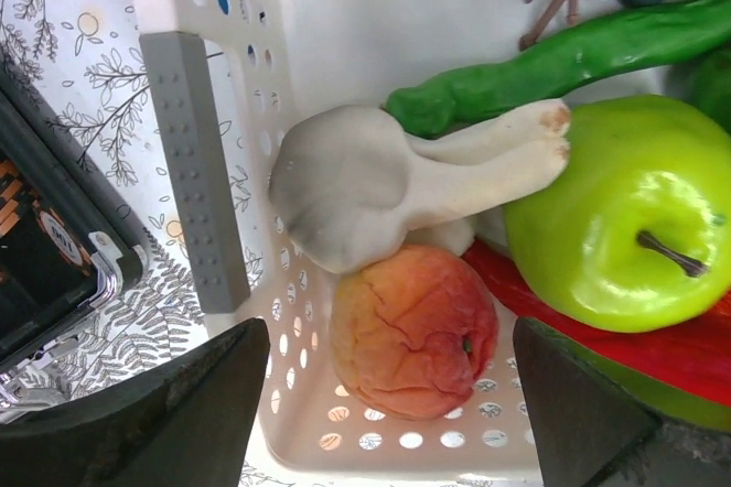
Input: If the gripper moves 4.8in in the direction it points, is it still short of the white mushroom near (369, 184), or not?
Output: No.
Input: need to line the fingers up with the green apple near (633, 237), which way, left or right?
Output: right
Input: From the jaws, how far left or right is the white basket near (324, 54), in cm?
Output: left by 2.7
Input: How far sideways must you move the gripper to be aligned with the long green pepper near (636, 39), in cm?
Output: right by 8.6
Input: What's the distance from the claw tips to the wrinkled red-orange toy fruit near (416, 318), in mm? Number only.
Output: 9
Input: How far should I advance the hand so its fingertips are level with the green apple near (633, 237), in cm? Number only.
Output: 1.8
